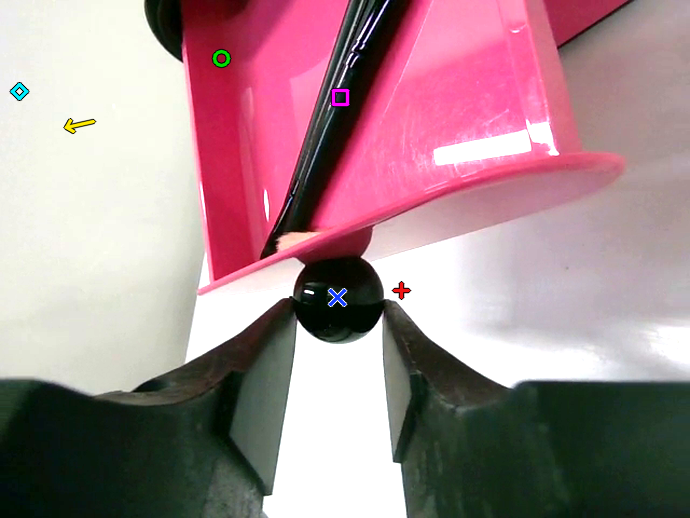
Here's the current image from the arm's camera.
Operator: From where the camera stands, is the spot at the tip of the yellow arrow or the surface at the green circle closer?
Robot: The surface at the green circle
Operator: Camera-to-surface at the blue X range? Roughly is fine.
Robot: 14cm
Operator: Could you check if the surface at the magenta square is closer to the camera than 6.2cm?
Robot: Nope
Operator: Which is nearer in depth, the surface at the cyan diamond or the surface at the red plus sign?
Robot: The surface at the red plus sign
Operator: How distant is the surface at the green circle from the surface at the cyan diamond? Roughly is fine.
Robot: 58cm
